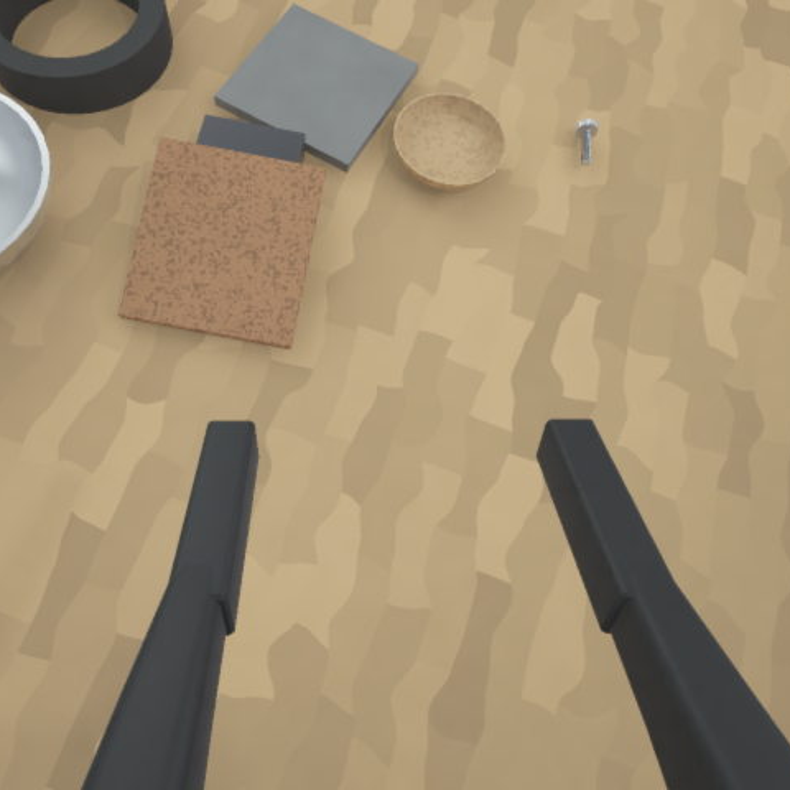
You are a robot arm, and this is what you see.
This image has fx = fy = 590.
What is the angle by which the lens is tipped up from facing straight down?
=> about 21 deg
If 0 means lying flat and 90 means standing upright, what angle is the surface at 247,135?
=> about 0 deg
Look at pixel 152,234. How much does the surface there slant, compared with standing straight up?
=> about 77 deg
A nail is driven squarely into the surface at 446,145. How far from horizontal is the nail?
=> about 90 deg
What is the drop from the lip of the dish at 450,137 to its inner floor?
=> about 9 millimetres
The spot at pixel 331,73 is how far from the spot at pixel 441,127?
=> about 70 millimetres
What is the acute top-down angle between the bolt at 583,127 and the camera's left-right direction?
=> about 83 deg
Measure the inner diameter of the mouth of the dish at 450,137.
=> about 59 millimetres
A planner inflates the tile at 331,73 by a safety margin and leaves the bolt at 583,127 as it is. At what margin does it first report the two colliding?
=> about 96 millimetres
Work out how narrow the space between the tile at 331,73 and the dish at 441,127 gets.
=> about 10 millimetres
